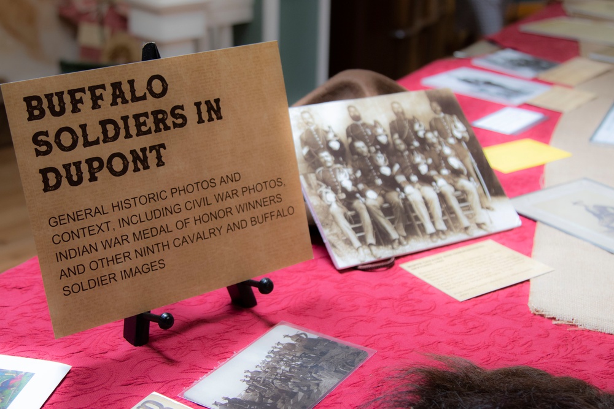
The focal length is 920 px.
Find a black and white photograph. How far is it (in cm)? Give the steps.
Pixel: (395, 176)
Edges: (297, 152), (512, 207)
Apparent size = sqrt((512 - 297)^2 + (207 - 152)^2) = 222 px
Real size: about 24.6 cm
Distance = focal length * real size / apparent size = 920 * 24.6 / 222 = 101.9 cm
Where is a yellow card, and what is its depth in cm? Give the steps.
Pixel: (476, 269)
Edges: (401, 267), (551, 268)
Apparent size = sqrt((551 - 401)^2 + (268 - 267)^2) = 150 px
Real size: about 15.7 cm
Distance = focal length * real size / apparent size = 920 * 15.7 / 150 = 96.3 cm
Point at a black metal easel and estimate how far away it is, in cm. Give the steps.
Pixel: (167, 319)
Edges: (153, 42), (170, 327)
Apparent size = sqrt((170 - 153)^2 + (327 - 42)^2) = 286 px
Real size: about 25.8 cm
Distance = focal length * real size / apparent size = 920 * 25.8 / 286 = 83.0 cm
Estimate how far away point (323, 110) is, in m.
1.023
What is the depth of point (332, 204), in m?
0.980
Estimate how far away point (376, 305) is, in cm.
90.4
